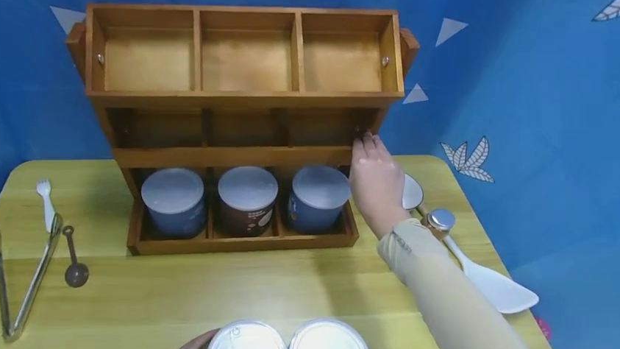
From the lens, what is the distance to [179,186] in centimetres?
59.2

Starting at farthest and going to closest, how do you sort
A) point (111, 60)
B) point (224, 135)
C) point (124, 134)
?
point (224, 135), point (124, 134), point (111, 60)

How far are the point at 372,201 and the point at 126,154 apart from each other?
35.8 cm

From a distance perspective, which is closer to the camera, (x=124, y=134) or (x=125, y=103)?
(x=125, y=103)

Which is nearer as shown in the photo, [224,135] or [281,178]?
[224,135]

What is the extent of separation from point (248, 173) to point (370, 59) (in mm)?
289

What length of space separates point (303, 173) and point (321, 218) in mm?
102

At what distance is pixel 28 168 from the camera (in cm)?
69.3

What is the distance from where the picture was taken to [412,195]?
0.761 metres

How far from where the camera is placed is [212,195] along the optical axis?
2.279 feet

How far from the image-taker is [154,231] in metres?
0.623

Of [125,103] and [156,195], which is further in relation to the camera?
[156,195]

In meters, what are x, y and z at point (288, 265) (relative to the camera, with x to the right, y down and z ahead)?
(-0.039, 0.187, 0.657)

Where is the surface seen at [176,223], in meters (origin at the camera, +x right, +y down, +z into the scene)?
(-0.235, 0.097, 0.606)

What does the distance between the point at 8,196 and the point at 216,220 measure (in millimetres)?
436

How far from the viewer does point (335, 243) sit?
2.272 ft

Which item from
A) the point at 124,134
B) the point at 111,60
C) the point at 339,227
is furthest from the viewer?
the point at 339,227

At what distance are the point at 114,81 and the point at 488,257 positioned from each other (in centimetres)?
74.8

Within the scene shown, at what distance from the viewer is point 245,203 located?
609mm

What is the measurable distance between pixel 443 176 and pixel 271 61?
1.903 feet

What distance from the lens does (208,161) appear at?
1.718 feet

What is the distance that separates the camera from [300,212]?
67.2cm

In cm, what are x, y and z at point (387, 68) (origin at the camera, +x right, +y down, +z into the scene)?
(10.4, -16.0, 51.2)
